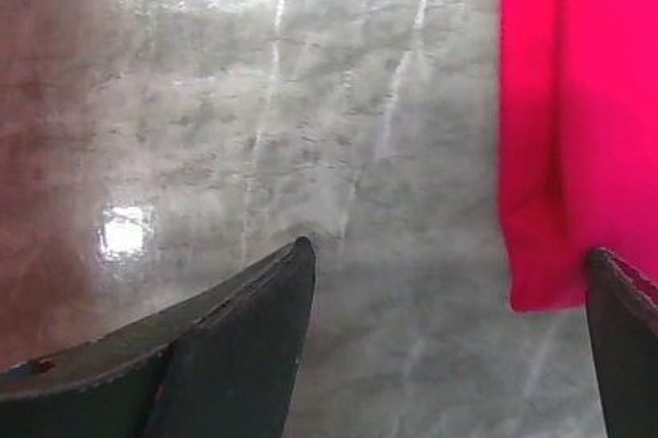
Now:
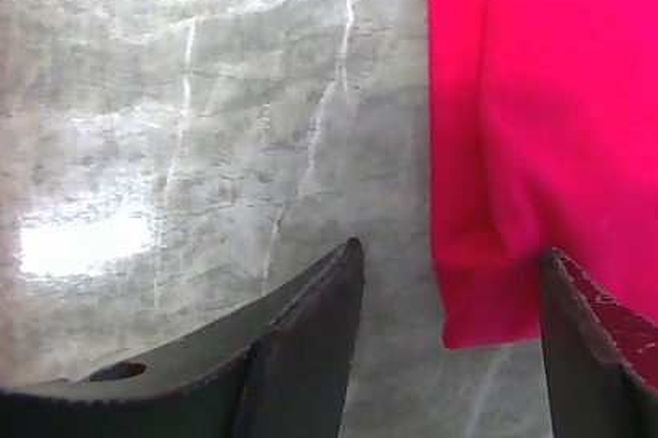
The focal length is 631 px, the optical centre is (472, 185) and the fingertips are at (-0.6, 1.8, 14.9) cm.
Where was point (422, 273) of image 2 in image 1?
[488, 237]
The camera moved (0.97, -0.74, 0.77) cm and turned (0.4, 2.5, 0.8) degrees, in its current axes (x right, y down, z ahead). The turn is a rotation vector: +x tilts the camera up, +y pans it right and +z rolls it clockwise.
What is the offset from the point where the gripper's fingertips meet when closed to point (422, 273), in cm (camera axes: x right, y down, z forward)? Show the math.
In image 1: (488, 237)
Lens distortion: small
With the camera's turn undone = (488, 237) rotated by (-0.4, -2.5, -0.8) degrees = (461, 241)
Shift in x = 461 − 422 = 39 px
Pixels from centre = 461 − 472 = -11 px
Depth = (focal length × move right − pixels from centre × move ahead) / shift = (631 × 0.97 − (-11) × 0.77) / 39 = (612.07 − (-8.47)) / 39 = 620.54 / 39 = 15.9 cm
Right of the camera = (x − centre x) × depth / focal length = (422 − 472) × 15.9 / 631 = -1.3 cm
Down from the camera = (y − centre y) × depth / focal length = (273 − 185) × 15.9 / 631 = 2.2 cm
Offset = (right, down, depth) − fingertips = (-1.3, 2.2, 15.9) − (-0.6, 1.8, 14.9) = (-0.7, 0.4, 1.0) cm
Between the fingers? maybe
